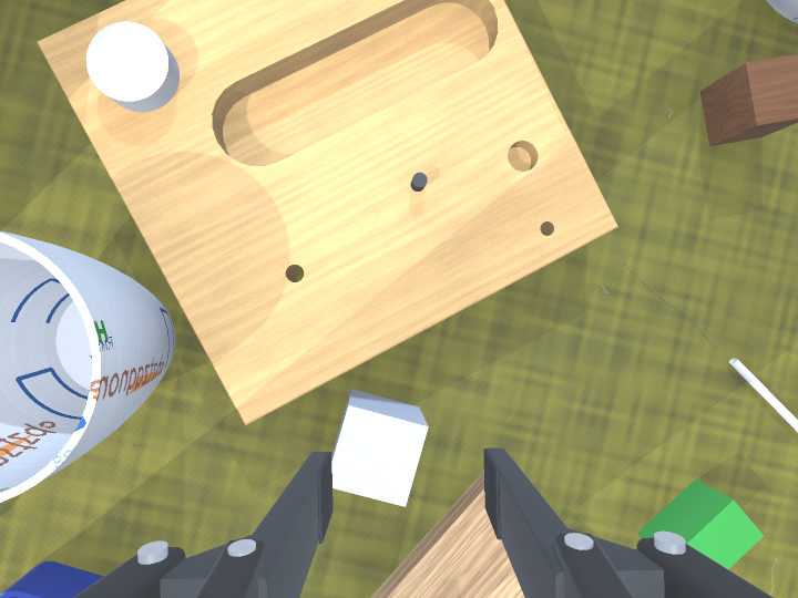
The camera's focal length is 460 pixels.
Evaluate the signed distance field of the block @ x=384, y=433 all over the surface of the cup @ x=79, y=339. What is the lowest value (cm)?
6.4 centimetres.
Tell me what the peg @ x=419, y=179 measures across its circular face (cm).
0.5 centimetres.
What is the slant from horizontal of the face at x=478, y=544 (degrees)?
0 deg.
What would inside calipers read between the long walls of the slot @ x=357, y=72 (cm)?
3.2 centimetres.
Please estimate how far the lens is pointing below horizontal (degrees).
86 deg.
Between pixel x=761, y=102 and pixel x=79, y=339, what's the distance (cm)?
28.0 centimetres.
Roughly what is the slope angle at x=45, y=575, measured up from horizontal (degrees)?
90 deg.
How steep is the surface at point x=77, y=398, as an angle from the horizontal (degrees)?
73 deg.
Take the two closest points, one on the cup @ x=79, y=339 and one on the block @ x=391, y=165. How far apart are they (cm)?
0.7 centimetres.
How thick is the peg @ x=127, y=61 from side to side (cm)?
2.6 centimetres.
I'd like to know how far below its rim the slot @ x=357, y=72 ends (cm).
1.2 centimetres.
